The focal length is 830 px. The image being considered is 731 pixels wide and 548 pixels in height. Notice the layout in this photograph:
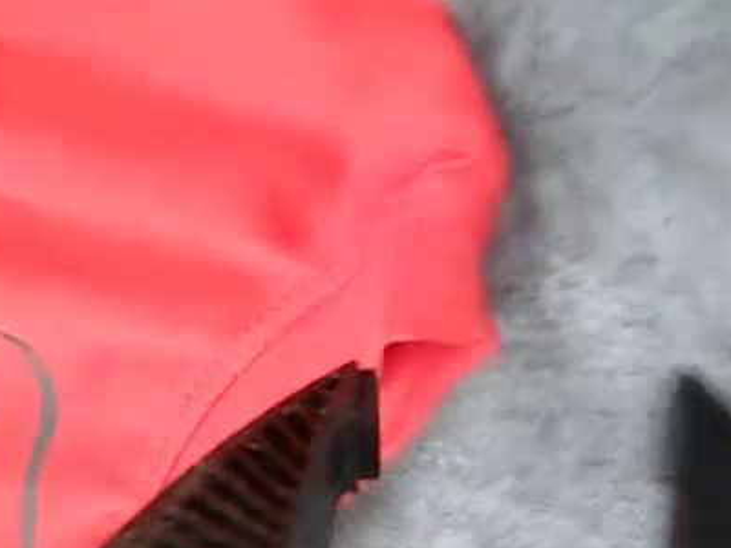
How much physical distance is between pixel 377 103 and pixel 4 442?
0.119m

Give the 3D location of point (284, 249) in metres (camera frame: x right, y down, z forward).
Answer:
(-0.015, -0.005, 0.157)

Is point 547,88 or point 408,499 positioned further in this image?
point 408,499

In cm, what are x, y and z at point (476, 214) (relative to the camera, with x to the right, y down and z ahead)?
(1.9, -1.0, 14.1)

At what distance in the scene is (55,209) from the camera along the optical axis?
16.0 centimetres

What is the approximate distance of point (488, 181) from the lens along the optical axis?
0.140 meters

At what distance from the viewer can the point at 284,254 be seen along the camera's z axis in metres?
0.158

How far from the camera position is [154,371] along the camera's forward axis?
0.579 ft

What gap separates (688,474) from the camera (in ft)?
0.337

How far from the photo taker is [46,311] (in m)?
0.172

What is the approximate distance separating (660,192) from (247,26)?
7.7cm

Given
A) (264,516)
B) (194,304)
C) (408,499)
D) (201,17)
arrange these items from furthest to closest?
(408,499) → (194,304) → (201,17) → (264,516)

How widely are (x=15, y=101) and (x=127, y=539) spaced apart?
89 mm

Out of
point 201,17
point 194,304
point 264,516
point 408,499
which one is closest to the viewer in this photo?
point 264,516

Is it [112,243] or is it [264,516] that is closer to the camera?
[264,516]

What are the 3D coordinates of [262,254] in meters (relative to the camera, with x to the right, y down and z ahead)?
(-0.019, -0.004, 0.158)

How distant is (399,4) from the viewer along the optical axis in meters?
0.131

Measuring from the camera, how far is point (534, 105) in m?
0.141

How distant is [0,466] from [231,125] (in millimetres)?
104

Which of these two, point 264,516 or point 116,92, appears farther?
point 116,92

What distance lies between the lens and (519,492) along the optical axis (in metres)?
0.193

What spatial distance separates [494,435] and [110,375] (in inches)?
3.29

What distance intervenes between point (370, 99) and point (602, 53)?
0.128 ft
